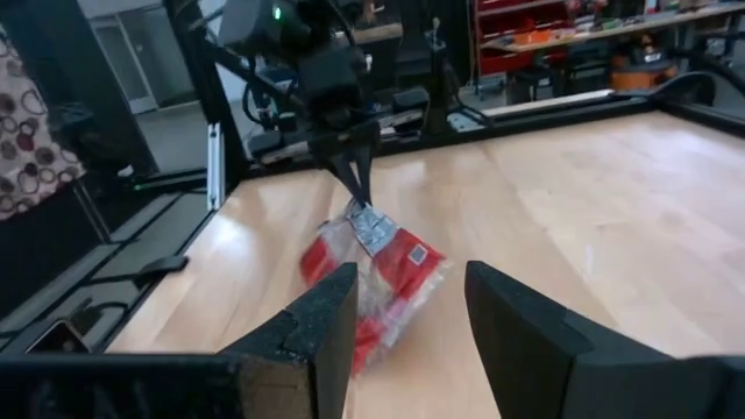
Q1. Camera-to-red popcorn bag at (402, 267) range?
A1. The depth is 25.8 cm.

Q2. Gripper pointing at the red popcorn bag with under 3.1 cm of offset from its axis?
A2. no

